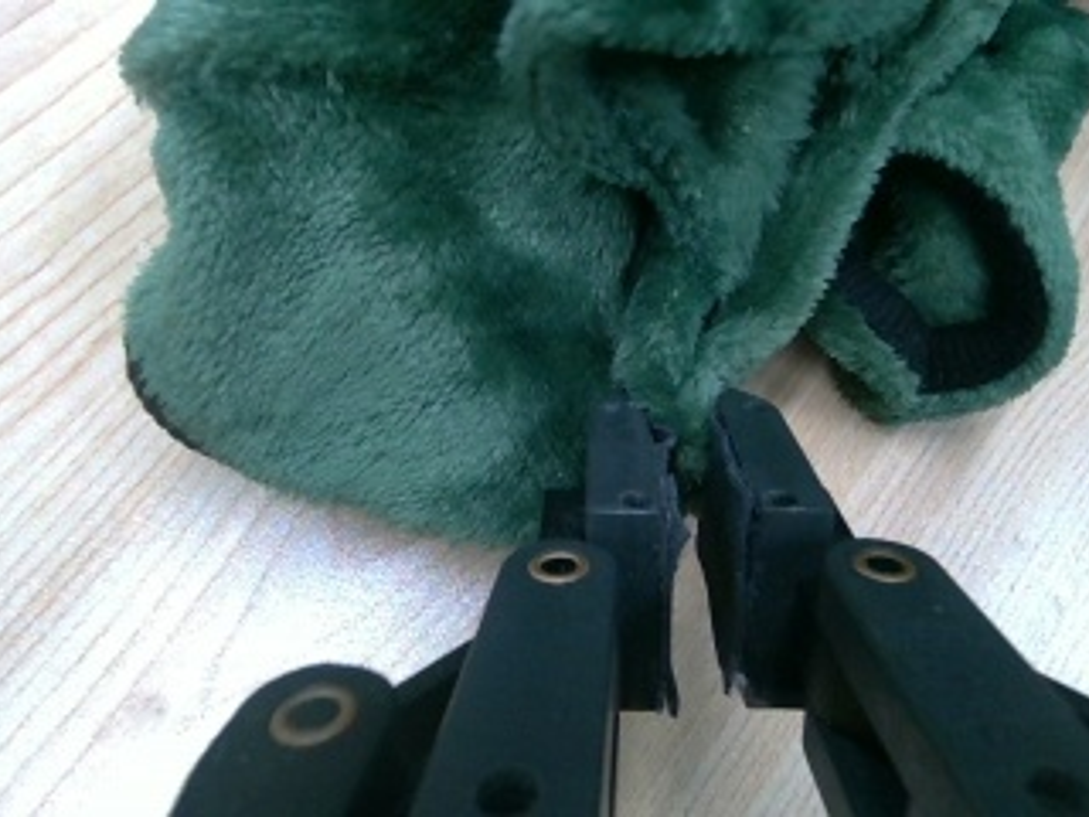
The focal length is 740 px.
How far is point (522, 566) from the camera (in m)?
0.070
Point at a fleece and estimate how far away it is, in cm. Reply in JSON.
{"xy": [525, 202], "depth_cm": 10.7}
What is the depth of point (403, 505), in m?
0.093
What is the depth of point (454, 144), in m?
0.103
